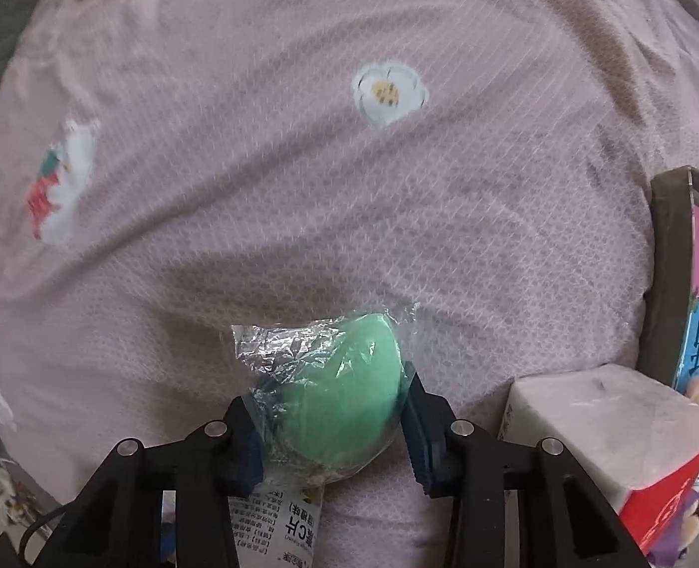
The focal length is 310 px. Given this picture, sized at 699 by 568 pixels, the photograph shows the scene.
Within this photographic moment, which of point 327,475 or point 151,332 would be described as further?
point 151,332

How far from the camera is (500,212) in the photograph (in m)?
0.121

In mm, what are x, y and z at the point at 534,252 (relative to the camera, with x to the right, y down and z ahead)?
(84, -15, 121)

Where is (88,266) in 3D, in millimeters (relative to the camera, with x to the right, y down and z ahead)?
(-150, -11, 130)

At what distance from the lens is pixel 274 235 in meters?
0.128

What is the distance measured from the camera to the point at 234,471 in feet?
0.211

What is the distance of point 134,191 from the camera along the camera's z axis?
130 mm

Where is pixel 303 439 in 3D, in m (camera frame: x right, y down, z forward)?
(-0.015, 0.051, 0.092)

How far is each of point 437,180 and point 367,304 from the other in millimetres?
61

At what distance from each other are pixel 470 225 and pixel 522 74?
0.091m

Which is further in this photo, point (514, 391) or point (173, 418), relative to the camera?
point (173, 418)

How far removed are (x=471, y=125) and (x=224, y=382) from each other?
16.8cm

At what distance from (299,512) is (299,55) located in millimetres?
214

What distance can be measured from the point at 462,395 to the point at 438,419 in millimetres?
52

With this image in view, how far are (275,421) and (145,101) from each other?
0.617 feet

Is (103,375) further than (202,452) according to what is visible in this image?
Yes

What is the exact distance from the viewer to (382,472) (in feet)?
0.451

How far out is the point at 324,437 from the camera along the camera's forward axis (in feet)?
0.307

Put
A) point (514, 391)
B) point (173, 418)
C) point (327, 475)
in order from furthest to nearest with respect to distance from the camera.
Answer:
1. point (173, 418)
2. point (514, 391)
3. point (327, 475)

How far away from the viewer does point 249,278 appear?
0.130m

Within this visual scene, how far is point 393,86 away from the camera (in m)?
0.119

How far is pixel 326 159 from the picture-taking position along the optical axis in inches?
4.84

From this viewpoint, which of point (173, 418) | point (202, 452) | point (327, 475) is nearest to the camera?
point (202, 452)
